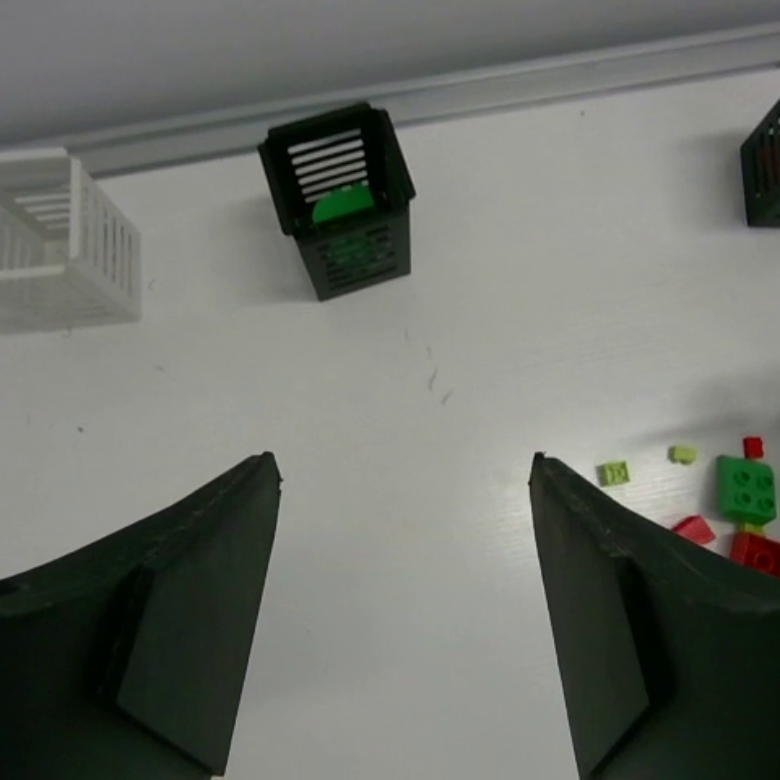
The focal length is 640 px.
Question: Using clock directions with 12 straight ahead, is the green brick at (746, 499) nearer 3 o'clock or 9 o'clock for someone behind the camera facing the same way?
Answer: 3 o'clock

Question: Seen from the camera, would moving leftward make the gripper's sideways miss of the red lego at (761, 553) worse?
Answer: yes

